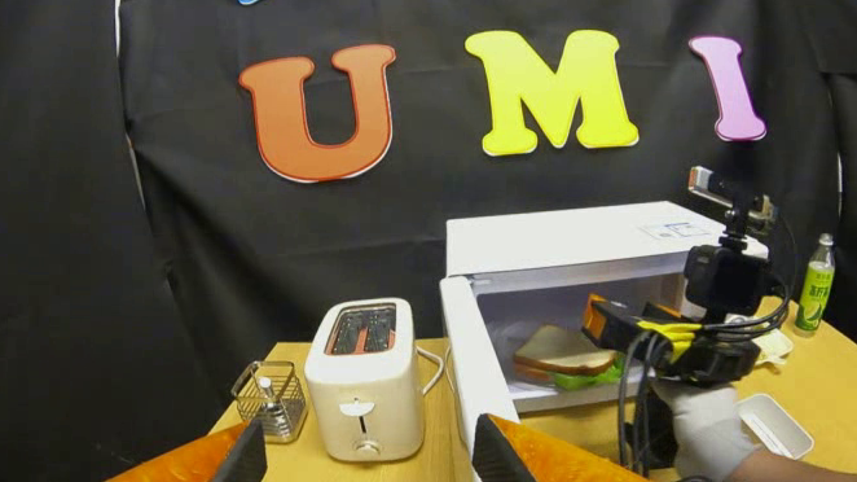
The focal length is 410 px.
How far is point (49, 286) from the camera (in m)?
0.553
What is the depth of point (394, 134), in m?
0.732
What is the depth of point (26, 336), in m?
0.506
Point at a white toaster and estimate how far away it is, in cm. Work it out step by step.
Position in the image: (360, 362)
Edge pixels: (307, 388), (414, 375)
Span in the image = sqrt((414 - 307)^2 + (388 - 375)^2) = 108 px
True span ≈ 11.1 cm
Distance from the camera = focal length * true span / span in the image = 410 * 11.1 / 108 = 42.1 cm
